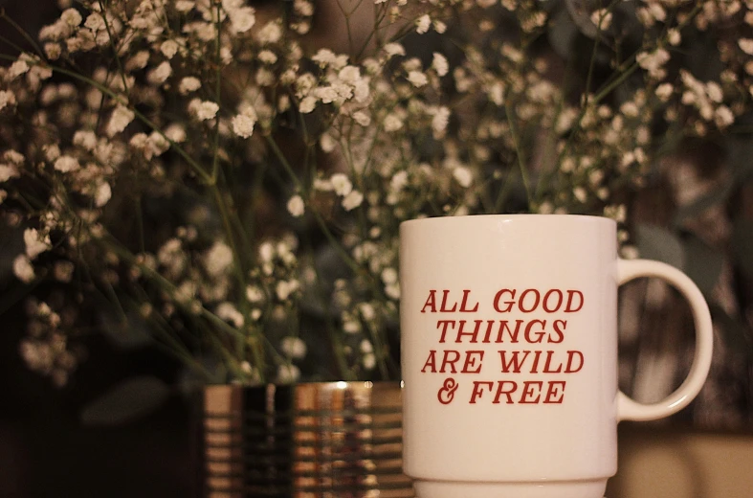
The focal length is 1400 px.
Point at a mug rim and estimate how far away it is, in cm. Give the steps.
Pixel: (511, 216)
Opposite edges: (400, 224), (614, 220)
Span in pixels = √((614 − 400)² + (224 − 220)²) = 214 px
Real span ≈ 8.1 cm
Distance = focal length × real span / span in pixels = 1400 × 8.1 / 214 = 53.0 cm
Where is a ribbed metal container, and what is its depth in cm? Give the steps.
Pixel: (304, 441)
Opposite edges: (203, 440), (400, 441)
Span in pixels = √((400 − 203)² + (441 − 440)²) = 197 px
Real span ≈ 8.4 cm
Distance = focal length × real span / span in pixels = 1400 × 8.4 / 197 = 59.7 cm
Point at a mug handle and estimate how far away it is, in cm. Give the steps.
Pixel: (701, 340)
Opposite edges: (669, 265), (671, 413)
Span in pixels = √((671 − 669)² + (413 − 265)²) = 148 px
Real span ≈ 5.7 cm
Distance = focal length × real span / span in pixels = 1400 × 5.7 / 148 = 53.9 cm
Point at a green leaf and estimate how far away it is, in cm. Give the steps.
Pixel: (126, 402)
Opposite edges: (81, 419), (167, 386)
Span in pixels = √((167 − 81)² + (419 − 386)²) = 92 px
Real span ≈ 4.7 cm
Distance = focal length × real span / span in pixels = 1400 × 4.7 / 92 = 71.5 cm
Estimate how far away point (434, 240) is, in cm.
52.8
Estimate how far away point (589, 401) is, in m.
0.53
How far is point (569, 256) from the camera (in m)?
0.52
